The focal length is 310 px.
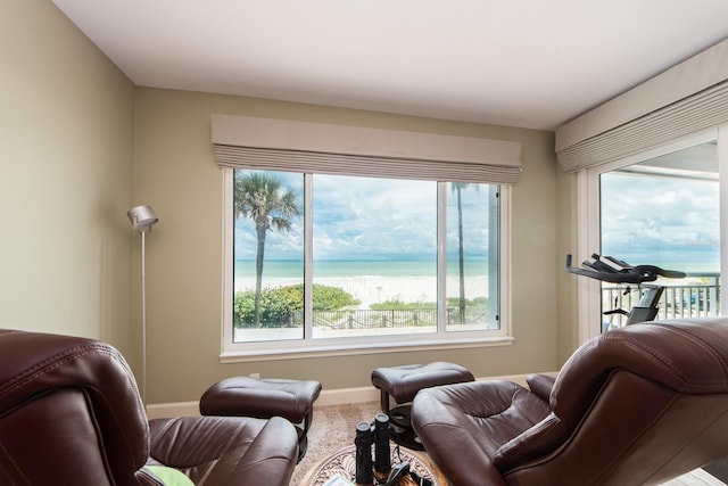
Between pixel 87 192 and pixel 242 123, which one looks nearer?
pixel 87 192

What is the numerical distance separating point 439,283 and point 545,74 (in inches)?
72.3

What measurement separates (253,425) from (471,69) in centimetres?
251

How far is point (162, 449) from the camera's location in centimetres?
137

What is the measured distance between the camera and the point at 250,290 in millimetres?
2615

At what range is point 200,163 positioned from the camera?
8.04 feet

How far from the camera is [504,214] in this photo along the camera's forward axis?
3055 mm

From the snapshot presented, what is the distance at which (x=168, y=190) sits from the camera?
2.40m

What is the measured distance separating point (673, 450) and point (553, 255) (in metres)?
2.57

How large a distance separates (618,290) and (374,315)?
224 cm

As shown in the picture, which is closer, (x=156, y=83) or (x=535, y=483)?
(x=535, y=483)

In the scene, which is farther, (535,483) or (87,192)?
(87,192)

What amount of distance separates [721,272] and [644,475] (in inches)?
76.3

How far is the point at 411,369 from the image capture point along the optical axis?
235cm

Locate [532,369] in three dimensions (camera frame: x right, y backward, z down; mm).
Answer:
(1656, -3061, 1238)

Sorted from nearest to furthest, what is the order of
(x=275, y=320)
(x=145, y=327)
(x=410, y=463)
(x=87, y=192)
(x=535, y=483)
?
1. (x=535, y=483)
2. (x=410, y=463)
3. (x=87, y=192)
4. (x=145, y=327)
5. (x=275, y=320)

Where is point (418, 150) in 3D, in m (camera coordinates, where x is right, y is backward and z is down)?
(0.48, -2.77, -0.82)

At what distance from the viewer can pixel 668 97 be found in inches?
81.7

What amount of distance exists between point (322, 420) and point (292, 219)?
161 cm

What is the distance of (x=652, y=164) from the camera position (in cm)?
248

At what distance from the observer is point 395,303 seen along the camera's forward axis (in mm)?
2932

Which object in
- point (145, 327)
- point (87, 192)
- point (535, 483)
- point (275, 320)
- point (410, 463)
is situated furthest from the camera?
point (275, 320)

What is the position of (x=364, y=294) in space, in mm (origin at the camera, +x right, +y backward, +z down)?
(5, -2871, 471)
